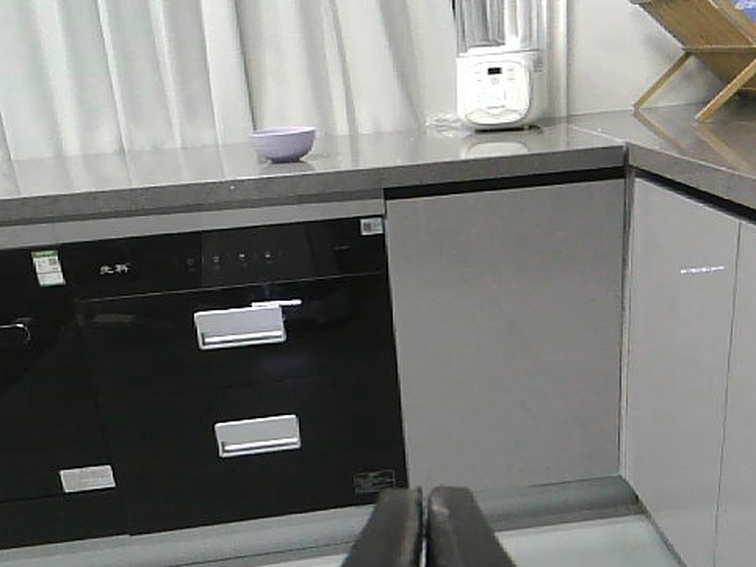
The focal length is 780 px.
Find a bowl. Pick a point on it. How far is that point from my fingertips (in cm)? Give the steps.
Where the fingertips would meet: at (426, 546), depth ≈ 12.0 cm
Bowl: at (282, 144), depth ≈ 148.9 cm
Ahead = object depth - fingertip depth = 148.9 - 12.0 = 136.9 cm
Right of the fingertips ≈ -27.3 cm
Down from the fingertips ≈ -42.6 cm
Straight-line distance = √(ahead² + right² + down²) = √(136.9² + (-27.3)² + (-42.6)²) = 146.0 cm
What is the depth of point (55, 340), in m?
1.457
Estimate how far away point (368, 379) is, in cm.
155.8
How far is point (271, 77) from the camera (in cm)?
193.5
